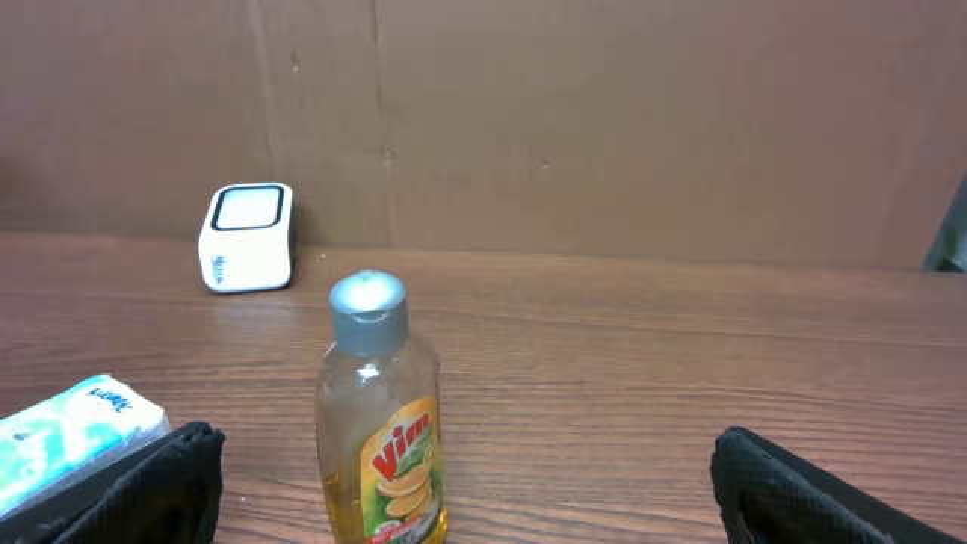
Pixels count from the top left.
<question>If this photo were flipped top-to-bottom, which side of the teal packet at (88, 425) would the bottle at (378, 414) be on: left or right?</question>
<answer>right</answer>
<question>With only rightward moves allowed in the camera's view, which of the bottle at (378, 414) or the teal packet at (88, 425) should be moved to close the gap between them?</question>
<answer>the teal packet</answer>
